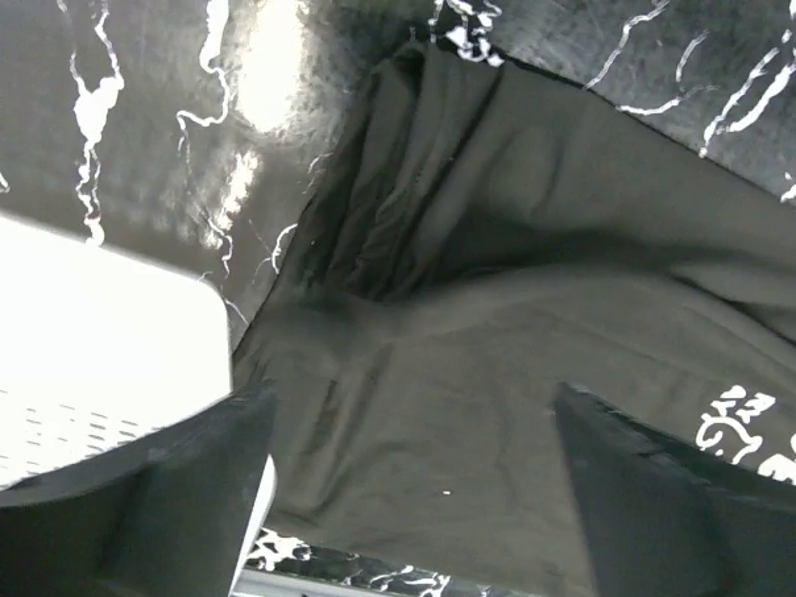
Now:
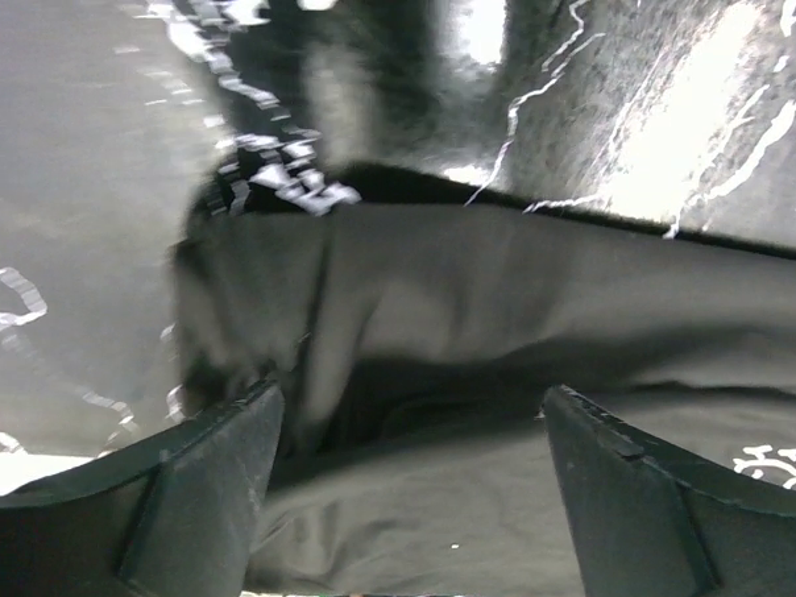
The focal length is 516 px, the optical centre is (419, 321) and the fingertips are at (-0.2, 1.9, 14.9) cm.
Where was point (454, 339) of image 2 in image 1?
[544, 201]
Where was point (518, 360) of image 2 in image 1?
[580, 238]
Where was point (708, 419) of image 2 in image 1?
[700, 337]
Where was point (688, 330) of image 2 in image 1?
[699, 239]
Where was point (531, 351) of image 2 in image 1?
[591, 232]
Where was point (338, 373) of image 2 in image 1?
[458, 206]
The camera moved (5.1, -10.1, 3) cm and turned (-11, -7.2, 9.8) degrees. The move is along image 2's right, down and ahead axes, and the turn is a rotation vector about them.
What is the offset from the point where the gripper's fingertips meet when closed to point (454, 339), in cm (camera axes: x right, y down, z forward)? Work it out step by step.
Same point in image 1: (544, 201)
Lens distortion: small
Without the rotation = (544, 201) rotated by (11, 7.2, -9.8) degrees = (593, 55)
Disparity in y = 55 − 339 = -284 px
Pixels from centre = 55 − 321 = -266 px
Depth = (focal length × move down − pixels from centre × move ahead) / disparity = (516 × (-10.1) − (-266) × 3) / (-284) = (-5211.6 − (-798)) / (-284) = -4413.6 / (-284) = 15.5 cm
Right of the camera = (x − centre x) × depth / focal length = (454 − 419) × 15.5 / 516 = 1.1 cm
Down from the camera = (y − centre y) × depth / focal length = (339 − 321) × 15.5 / 516 = 0.5 cm
From the fingertips = (right, down, depth) − fingertips = (1.1, 0.5, 15.5) − (-0.2, 1.9, 14.9) = (1.3, -1.4, 0.6) cm
If I closed now, would that point be between the fingertips? maybe
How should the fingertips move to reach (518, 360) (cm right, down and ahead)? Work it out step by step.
Same point in image 1: (580, 238)
Lens distortion: small
Without the rotation = (580, 238) rotated by (11, 7.2, -9.8) degrees = (639, 89)
Disparity in y = 89 − 360 = -271 px
Pixels from centre = 89 − 321 = -232 px
Depth = (focal length × move down − pixels from centre × move ahead) / disparity = (516 × (-10.1) − (-232) × 3) / (-271) = (-5211.6 − (-696)) / (-271) = -4515.6 / (-271) = 16.7 cm
Right of the camera = (x − centre x) × depth / focal length = (518 − 419) × 16.7 / 516 = 3.2 cm
Down from the camera = (y − centre y) × depth / focal length = (360 − 321) × 16.7 / 516 = 1.3 cm
From the fingertips = (right, down, depth) − fingertips = (3.2, 1.3, 16.7) − (-0.2, 1.9, 14.9) = (3.4, -0.6, 1.8) cm
If I closed now, would that point be between the fingertips? no
